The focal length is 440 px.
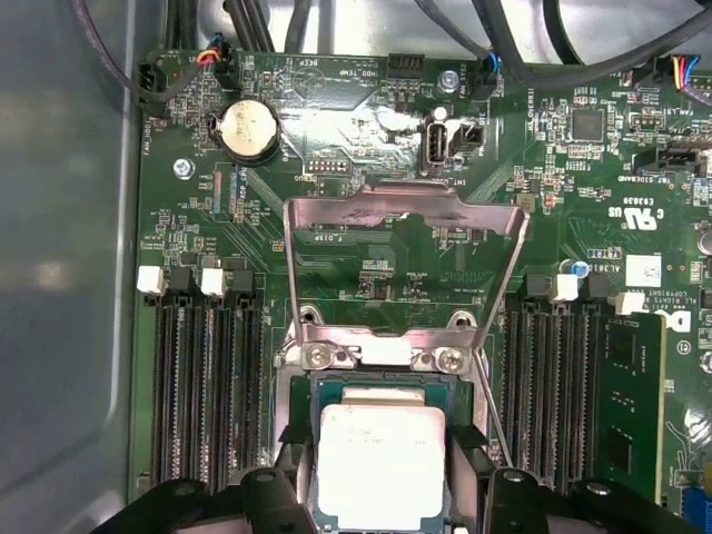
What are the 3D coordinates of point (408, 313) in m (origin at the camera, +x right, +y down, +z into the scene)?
(0.019, 0.015, 0.160)

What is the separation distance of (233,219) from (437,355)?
0.088 metres

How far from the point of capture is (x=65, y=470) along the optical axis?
128mm

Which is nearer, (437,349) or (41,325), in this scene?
(41,325)

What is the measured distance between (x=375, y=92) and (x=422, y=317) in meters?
0.084

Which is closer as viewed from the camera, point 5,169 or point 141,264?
point 5,169

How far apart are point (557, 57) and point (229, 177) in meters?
0.137

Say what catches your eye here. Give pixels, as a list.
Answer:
- raised load plate [403, 204]

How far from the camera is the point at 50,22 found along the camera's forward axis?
115mm

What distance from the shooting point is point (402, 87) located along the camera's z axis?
0.529 feet

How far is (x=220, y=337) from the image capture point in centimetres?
15.7

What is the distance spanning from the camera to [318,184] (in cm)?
16.1

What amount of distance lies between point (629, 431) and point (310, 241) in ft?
0.402

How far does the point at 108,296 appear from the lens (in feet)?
0.486

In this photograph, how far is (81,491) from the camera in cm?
13.7

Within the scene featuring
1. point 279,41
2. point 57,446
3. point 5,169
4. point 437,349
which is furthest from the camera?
point 279,41

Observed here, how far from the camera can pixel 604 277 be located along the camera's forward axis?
0.469ft

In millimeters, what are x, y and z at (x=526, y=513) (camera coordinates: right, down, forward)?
(35, 49, 89)
